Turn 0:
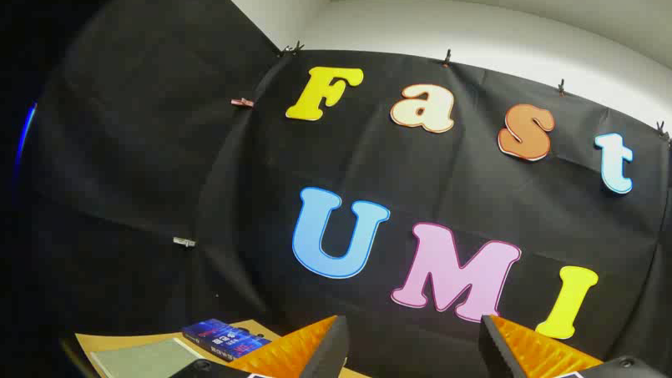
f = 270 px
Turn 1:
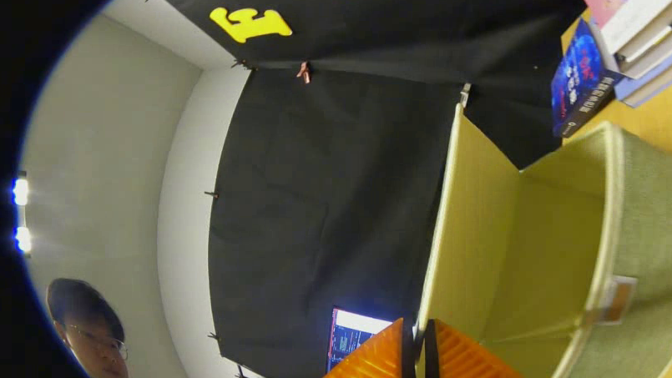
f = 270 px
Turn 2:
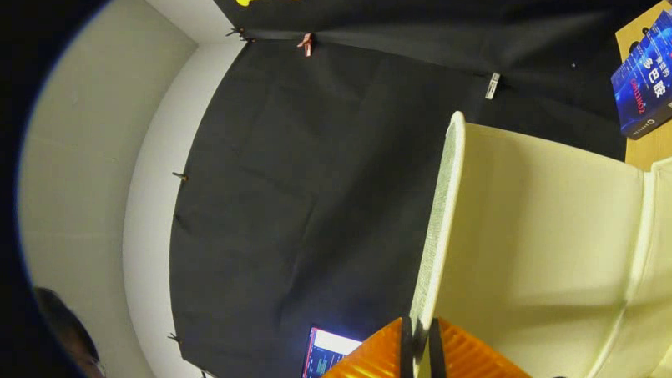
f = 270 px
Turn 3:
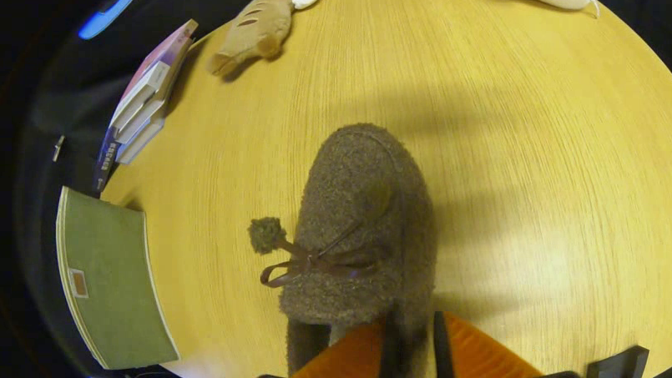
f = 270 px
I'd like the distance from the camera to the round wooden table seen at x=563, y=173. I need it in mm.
147mm
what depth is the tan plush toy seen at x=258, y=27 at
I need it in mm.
300mm
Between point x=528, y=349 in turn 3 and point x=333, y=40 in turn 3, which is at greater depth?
Point x=333, y=40 in turn 3
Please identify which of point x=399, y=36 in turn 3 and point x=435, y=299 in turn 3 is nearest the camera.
Point x=435, y=299 in turn 3
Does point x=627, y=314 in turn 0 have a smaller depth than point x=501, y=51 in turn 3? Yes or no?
No
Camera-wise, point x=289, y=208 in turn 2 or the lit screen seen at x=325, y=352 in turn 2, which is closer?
The lit screen seen at x=325, y=352 in turn 2
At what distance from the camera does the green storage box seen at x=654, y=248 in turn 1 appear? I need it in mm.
76mm
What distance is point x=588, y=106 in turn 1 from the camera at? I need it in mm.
287mm
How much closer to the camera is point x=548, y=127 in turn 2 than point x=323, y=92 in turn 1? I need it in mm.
591mm
